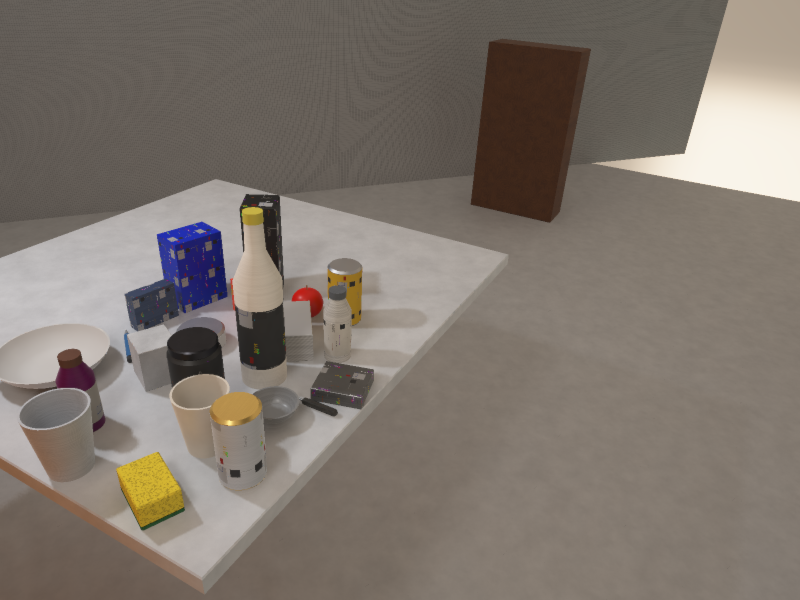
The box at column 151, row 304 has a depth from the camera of 1.14m.
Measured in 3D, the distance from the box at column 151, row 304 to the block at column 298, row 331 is 0.30m.
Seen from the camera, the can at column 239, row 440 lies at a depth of 0.77m.
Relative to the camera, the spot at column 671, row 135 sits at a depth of 5.24m.
